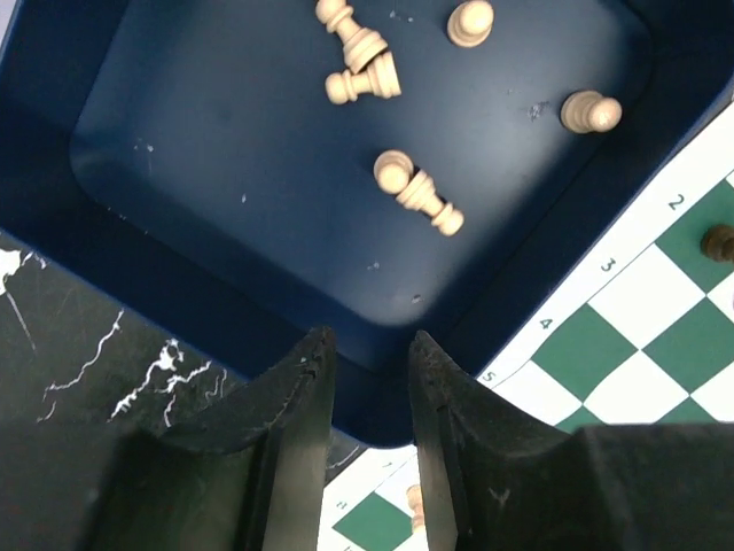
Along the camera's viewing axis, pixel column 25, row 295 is 9.5 inches out.
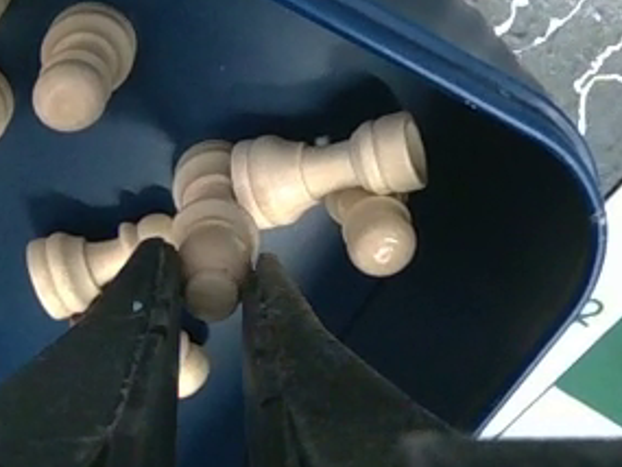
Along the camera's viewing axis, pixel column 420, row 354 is 6.2 inches out.
